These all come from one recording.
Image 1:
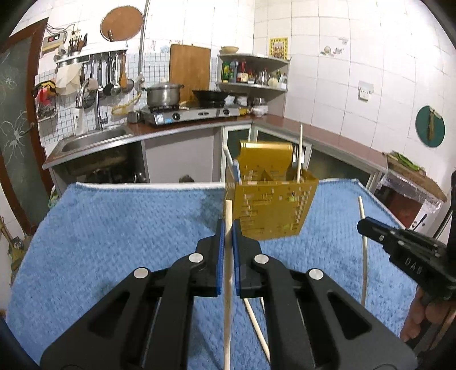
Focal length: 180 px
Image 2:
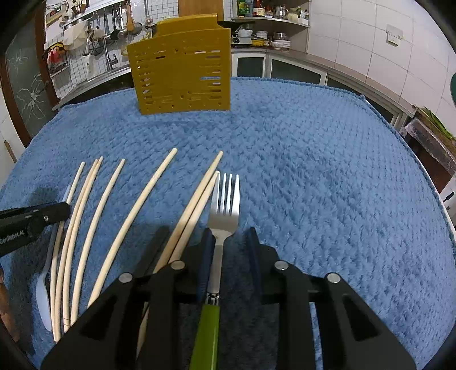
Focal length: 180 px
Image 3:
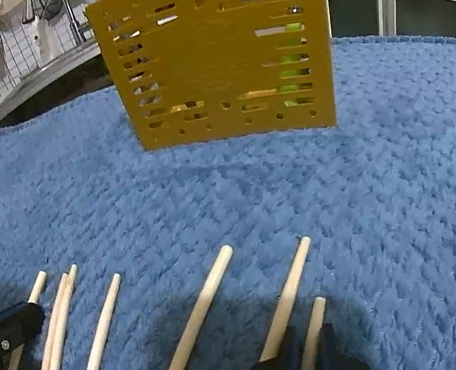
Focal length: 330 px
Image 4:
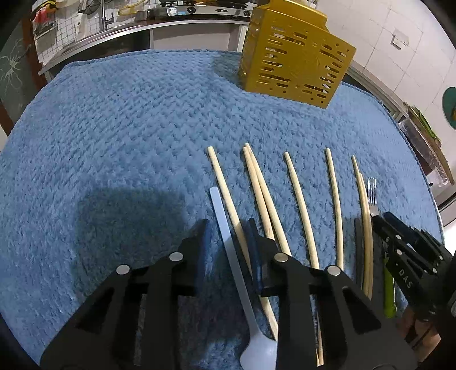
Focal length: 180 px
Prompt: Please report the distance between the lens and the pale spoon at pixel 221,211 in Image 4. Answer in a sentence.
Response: Measured from the camera, the pale spoon at pixel 221,211 in Image 4 is 13.1cm away.

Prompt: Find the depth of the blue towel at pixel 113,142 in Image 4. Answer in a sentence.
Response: The blue towel at pixel 113,142 in Image 4 has a depth from the camera of 15.0cm.

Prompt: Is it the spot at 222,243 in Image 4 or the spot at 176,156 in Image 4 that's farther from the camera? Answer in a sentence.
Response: For the spot at 222,243 in Image 4 versus the spot at 176,156 in Image 4, the deeper object is the spot at 176,156 in Image 4.

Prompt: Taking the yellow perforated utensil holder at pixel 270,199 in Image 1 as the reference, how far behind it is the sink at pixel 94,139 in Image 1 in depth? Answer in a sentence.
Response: How much farther the sink at pixel 94,139 in Image 1 is than the yellow perforated utensil holder at pixel 270,199 in Image 1 from the camera: 54.2cm.

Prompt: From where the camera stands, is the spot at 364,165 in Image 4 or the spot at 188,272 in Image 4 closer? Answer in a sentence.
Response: Between the spot at 364,165 in Image 4 and the spot at 188,272 in Image 4, the one more in the foreground is the spot at 188,272 in Image 4.

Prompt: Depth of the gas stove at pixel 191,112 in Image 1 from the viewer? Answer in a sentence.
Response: The range from the camera to the gas stove at pixel 191,112 in Image 1 is 108.9cm.

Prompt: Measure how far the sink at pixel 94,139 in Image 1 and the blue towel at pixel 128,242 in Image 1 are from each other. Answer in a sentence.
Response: The Euclidean distance from the sink at pixel 94,139 in Image 1 to the blue towel at pixel 128,242 in Image 1 measures 89.4cm.

